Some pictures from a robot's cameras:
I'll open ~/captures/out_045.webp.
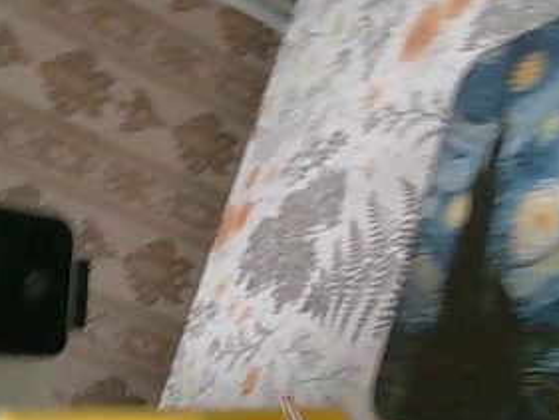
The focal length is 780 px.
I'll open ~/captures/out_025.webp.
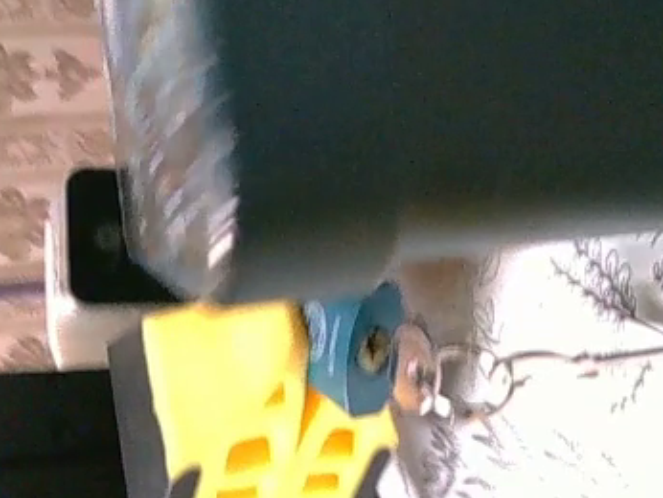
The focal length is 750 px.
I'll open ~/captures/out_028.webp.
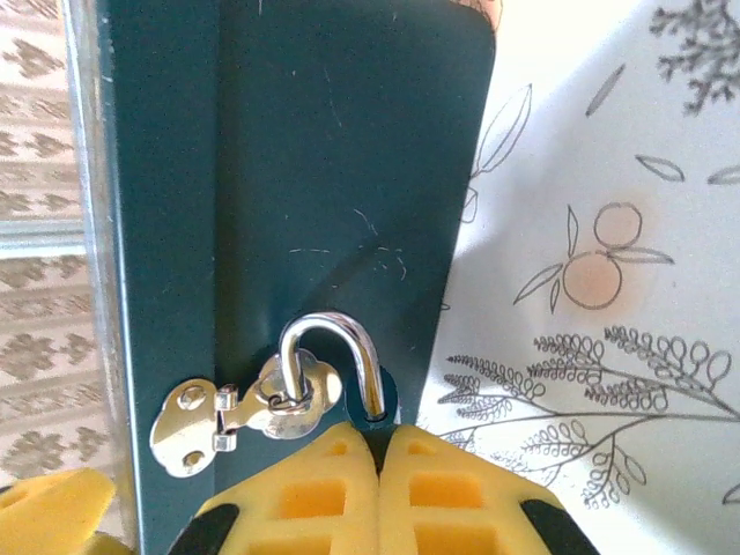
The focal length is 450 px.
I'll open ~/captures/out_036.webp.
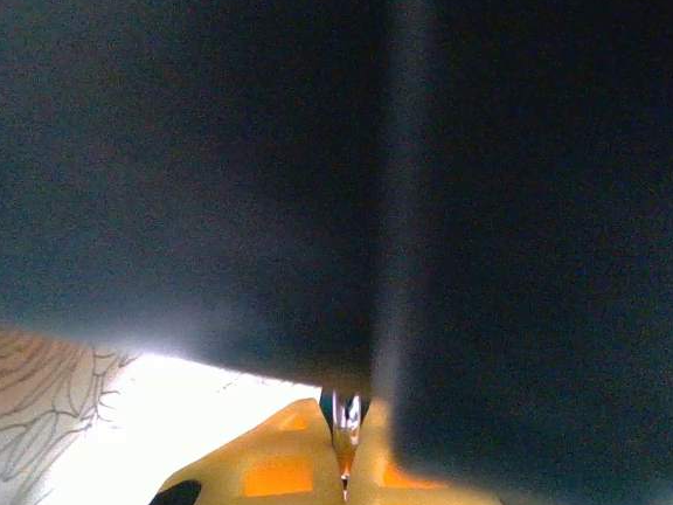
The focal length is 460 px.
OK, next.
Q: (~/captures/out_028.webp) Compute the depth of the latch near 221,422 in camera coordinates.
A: About 8.5 cm.
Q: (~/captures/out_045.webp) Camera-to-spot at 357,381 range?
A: About 39.6 cm.
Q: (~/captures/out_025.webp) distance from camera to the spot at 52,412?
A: About 19.0 cm.
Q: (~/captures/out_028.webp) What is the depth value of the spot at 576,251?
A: About 8.5 cm.
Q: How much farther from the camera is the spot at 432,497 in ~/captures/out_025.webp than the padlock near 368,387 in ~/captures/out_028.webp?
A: 12.9 cm.
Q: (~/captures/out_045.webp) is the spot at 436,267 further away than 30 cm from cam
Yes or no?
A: No.
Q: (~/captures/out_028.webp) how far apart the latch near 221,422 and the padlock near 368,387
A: About 2.9 cm.
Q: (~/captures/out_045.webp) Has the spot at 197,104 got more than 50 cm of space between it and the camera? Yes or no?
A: Yes.
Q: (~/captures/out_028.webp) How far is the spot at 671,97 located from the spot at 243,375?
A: About 8.7 cm.
